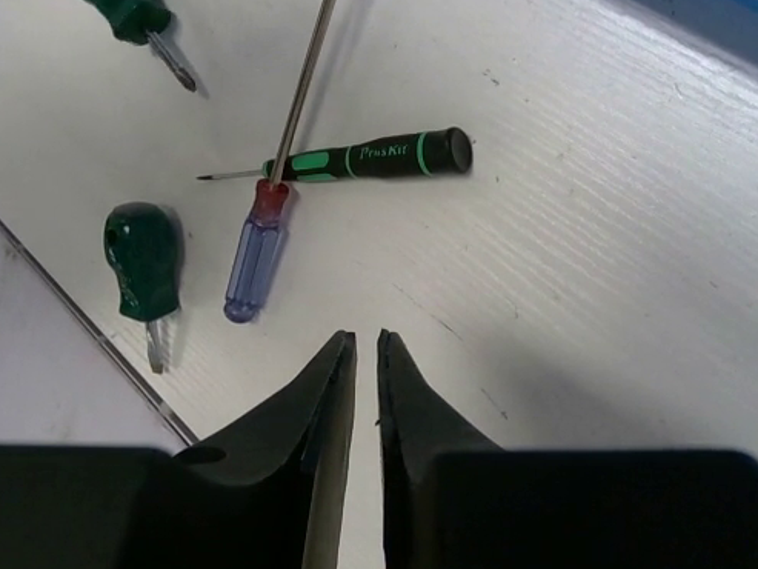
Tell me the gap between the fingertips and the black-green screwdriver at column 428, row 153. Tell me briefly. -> 9.6 centimeters, roughly.
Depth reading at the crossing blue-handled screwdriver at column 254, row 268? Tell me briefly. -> About 28.1 centimeters.
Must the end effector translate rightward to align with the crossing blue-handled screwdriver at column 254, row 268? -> No
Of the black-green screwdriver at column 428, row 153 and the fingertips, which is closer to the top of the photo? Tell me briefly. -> The black-green screwdriver at column 428, row 153 is closer to the top edge than the fingertips.
